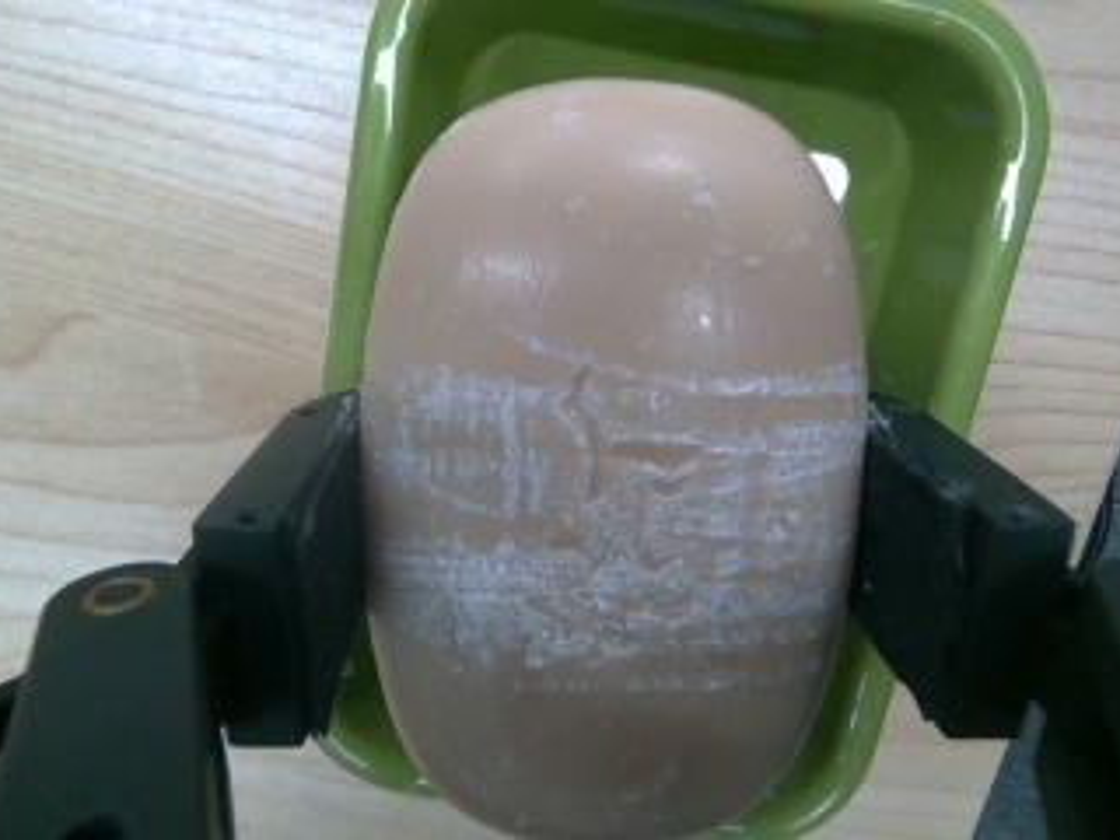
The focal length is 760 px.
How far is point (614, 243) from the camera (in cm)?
6.9
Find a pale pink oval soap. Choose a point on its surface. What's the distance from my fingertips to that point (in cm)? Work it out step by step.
Where the fingertips would meet: at (615, 463), depth ≈ 11.2 cm
Pale pink oval soap: at (614, 404), depth ≈ 7.0 cm
Forward = object depth - fingertip depth = 7.0 - 11.2 = -4.2 cm
Right of the fingertips ≈ -0.3 cm
Down from the fingertips ≈ -0.8 cm
Straight-line distance = √(forward² + right² + down²) = √((-4.2)² + (-0.3)² + (-0.8)²) = 4.3 cm
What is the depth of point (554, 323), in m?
0.069
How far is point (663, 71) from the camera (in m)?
0.128
